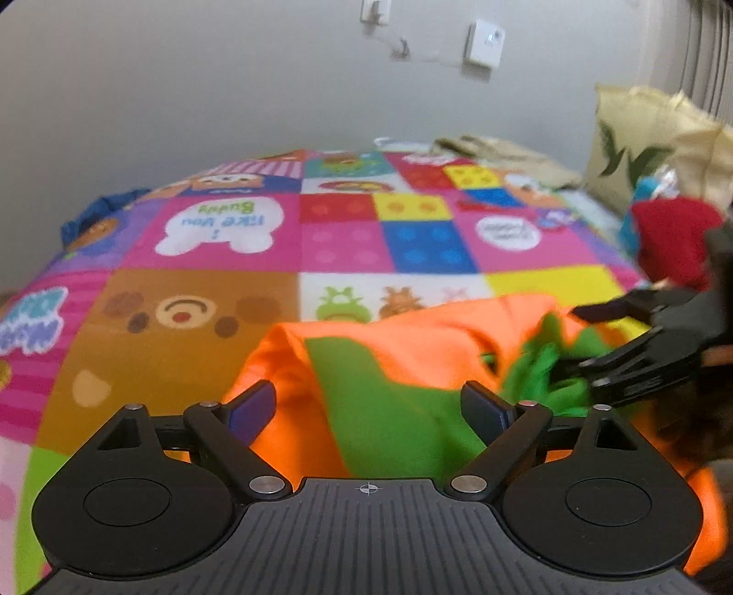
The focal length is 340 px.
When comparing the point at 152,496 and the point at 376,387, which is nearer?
the point at 152,496

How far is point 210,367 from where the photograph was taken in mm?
207

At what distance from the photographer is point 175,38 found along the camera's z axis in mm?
591

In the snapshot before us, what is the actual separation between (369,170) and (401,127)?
427 millimetres

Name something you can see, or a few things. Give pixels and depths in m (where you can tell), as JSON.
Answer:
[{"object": "switch plate", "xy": [484, 41], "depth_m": 0.823}, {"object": "orange garment", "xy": [412, 334]}, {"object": "colourful patchwork play mat", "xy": [343, 237], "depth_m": 0.367}]

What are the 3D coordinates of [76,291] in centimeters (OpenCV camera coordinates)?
(-26.6, -0.6, 23.4)

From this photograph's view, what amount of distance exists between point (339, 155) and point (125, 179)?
62.8 cm

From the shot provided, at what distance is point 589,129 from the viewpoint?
1.135 metres

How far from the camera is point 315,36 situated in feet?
2.378

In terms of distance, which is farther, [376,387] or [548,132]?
[548,132]

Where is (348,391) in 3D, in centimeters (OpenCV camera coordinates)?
(-0.7, 3.8, 13.6)

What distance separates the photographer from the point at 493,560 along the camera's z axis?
39 millimetres

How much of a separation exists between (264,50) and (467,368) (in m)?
0.930

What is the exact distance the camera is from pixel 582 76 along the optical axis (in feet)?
3.169

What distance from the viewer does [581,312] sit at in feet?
0.888

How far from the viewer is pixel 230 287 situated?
0.276 metres

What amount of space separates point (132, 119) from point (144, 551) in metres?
1.021

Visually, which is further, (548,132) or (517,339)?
(548,132)
